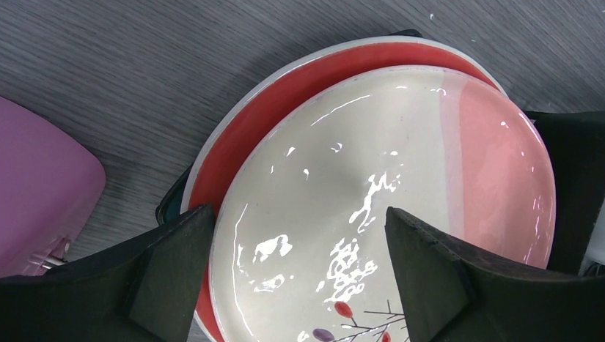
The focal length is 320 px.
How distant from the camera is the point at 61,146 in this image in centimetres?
15.0

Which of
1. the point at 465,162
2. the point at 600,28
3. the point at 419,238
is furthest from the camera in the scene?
the point at 600,28

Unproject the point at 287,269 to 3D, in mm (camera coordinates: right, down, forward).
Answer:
(-8, 51, 163)

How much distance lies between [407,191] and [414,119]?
0.039 m

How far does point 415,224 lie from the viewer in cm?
11.2

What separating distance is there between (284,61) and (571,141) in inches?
6.93

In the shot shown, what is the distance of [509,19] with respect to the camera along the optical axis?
8.19 inches

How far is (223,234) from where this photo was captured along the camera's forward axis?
0.145 metres

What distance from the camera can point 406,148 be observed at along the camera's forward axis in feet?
0.534

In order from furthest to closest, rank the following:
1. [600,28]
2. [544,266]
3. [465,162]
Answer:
[600,28]
[544,266]
[465,162]

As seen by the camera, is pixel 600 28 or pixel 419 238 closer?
pixel 419 238

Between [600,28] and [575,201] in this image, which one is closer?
[575,201]

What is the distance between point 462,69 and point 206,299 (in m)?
0.173

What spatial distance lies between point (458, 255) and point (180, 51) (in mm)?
151

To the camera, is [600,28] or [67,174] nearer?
[67,174]

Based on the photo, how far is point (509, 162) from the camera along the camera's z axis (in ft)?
0.588

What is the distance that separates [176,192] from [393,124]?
11.3cm

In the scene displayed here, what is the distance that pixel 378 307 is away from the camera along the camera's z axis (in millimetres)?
185

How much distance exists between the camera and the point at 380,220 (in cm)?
17.1

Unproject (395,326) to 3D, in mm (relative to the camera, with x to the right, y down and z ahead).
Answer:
(57, 96, 192)

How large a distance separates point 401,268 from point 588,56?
0.247m

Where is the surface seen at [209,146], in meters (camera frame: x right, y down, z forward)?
(-0.040, -0.010, 0.136)

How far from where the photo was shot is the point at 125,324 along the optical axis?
0.075 meters
